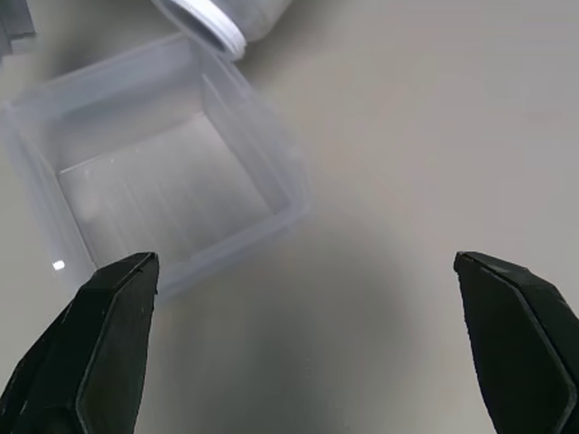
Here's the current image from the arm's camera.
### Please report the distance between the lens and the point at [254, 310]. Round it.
Somewhere near 0.21 metres.

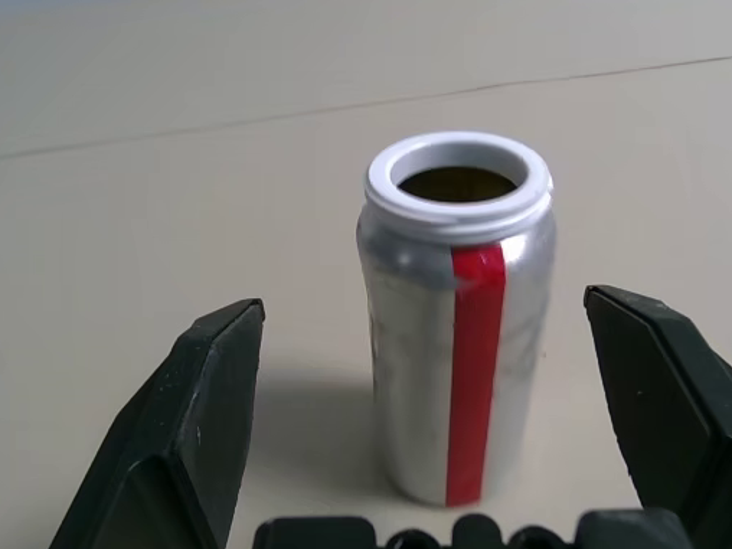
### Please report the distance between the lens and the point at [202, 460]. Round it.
Somewhere near 0.09 metres.

